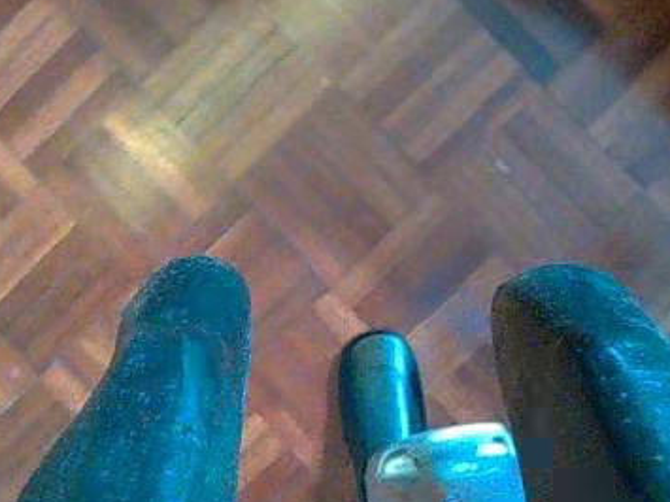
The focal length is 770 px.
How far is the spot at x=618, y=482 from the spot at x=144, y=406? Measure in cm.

4.0 centimetres

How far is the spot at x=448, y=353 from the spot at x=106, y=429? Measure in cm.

62.1 centimetres

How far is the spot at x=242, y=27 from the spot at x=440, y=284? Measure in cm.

28.5 centimetres

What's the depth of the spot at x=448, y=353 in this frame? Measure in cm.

66.7 centimetres

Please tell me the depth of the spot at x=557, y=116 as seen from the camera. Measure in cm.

66.4 centimetres

